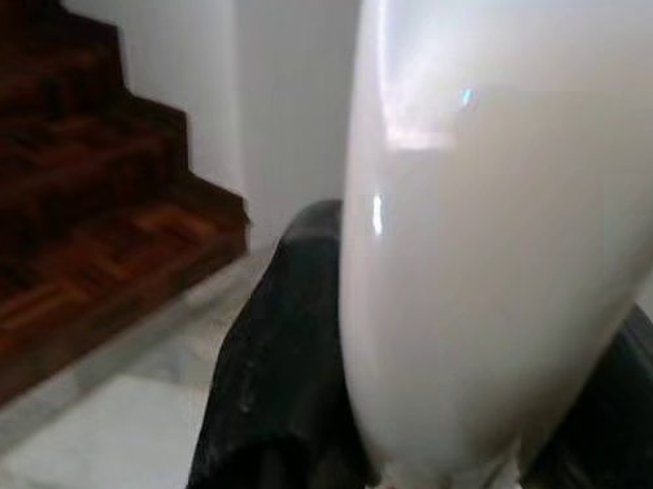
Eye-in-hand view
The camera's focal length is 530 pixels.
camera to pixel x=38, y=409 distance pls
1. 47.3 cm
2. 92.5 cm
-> 2.
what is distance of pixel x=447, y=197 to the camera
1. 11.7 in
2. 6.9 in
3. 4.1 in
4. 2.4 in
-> 4.
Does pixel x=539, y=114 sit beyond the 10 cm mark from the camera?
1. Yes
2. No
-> 2.
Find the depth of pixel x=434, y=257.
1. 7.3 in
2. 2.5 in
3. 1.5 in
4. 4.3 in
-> 2.
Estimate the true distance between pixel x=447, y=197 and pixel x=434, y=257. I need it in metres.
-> 0.008 m
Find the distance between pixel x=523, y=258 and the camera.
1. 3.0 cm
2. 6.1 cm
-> 2.
